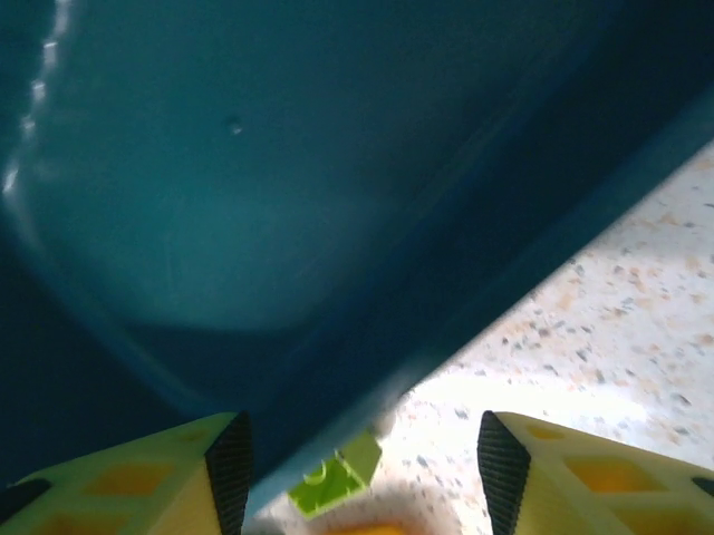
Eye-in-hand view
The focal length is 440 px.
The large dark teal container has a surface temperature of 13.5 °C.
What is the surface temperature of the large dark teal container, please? Its surface temperature is 13.5 °C.
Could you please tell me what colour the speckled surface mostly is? The speckled surface is mostly white.
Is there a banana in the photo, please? No, there isn't.
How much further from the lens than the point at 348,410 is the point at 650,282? 3.3cm.
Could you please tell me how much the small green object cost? I can't tell its price from the photo.
